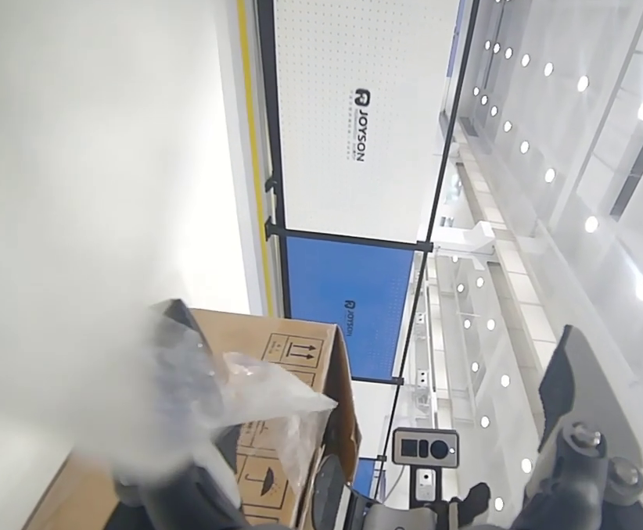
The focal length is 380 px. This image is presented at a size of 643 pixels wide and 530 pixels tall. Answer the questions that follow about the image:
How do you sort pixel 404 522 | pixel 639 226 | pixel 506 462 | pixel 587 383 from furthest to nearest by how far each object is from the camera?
1. pixel 506 462
2. pixel 639 226
3. pixel 404 522
4. pixel 587 383

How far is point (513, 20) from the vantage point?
8.688 meters

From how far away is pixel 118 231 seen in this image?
0.303m

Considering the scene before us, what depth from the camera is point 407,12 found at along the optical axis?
1.928 meters

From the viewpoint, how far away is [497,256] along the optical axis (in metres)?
8.043

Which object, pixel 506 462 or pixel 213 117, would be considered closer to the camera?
pixel 213 117

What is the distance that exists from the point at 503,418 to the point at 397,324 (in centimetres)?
606.1

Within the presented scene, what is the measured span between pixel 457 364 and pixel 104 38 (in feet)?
28.775

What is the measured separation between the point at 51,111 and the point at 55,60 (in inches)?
1.14

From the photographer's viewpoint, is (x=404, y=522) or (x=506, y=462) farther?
(x=506, y=462)

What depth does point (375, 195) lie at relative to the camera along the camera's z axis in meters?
2.482

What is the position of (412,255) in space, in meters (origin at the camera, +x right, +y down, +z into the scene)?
(0.654, -0.073, 2.653)

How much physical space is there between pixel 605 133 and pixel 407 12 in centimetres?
660.1

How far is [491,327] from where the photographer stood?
26.388 feet

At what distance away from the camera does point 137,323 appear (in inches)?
13.04

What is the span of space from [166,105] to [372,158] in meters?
2.120

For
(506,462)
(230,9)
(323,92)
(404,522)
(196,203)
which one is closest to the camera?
(404,522)

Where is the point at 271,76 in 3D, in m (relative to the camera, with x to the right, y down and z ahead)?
(-0.268, -1.040, 2.234)

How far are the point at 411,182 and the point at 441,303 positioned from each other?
22.359 feet

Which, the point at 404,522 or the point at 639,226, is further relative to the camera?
the point at 639,226

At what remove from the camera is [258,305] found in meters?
2.784

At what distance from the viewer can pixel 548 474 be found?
68 millimetres

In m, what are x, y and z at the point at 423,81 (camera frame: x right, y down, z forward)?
(0.552, -0.996, 2.078)
